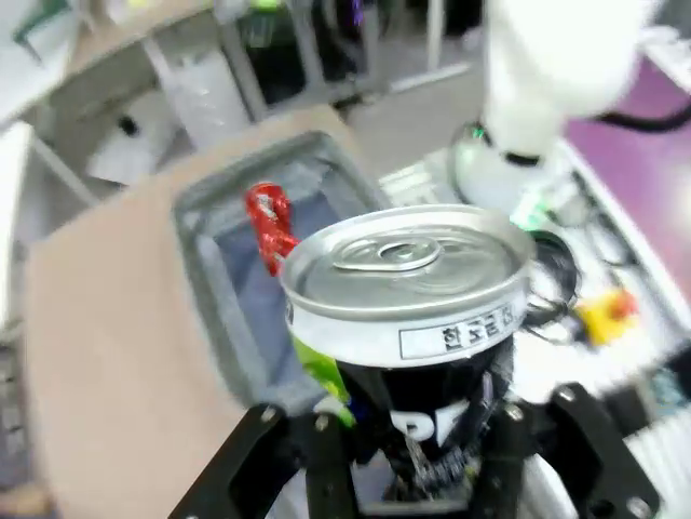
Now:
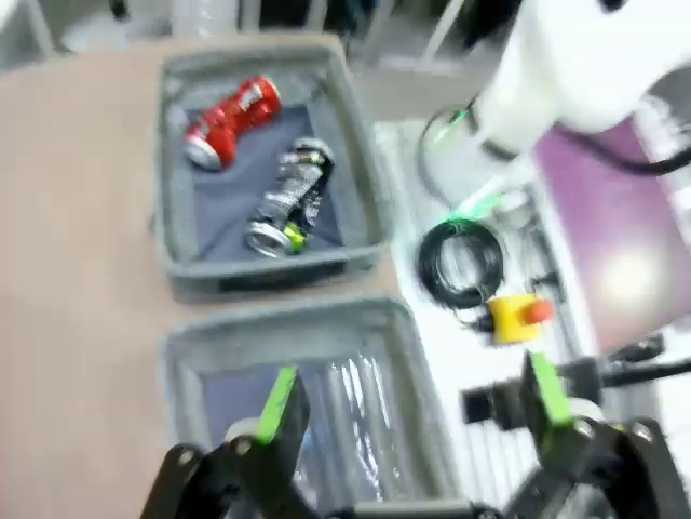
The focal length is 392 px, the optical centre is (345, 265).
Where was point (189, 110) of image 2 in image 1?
[217, 236]
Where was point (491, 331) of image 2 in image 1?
[585, 338]
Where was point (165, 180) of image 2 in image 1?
[212, 320]
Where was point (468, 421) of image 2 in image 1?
hidden
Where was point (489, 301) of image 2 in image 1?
[574, 308]
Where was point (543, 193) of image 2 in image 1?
[589, 175]
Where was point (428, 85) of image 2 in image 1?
[445, 92]
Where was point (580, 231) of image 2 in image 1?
[639, 199]
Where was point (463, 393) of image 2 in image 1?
hidden
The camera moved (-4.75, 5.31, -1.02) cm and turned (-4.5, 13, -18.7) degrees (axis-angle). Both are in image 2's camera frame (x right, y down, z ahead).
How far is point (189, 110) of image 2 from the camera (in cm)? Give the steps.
In image 1: (217, 236)
Lens distortion: too large to triangulate
Estimated depth ≈ 44.5 cm
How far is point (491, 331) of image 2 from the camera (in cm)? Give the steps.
In image 1: (585, 338)
Lens distortion: too large to triangulate
Estimated depth ≈ 62.3 cm
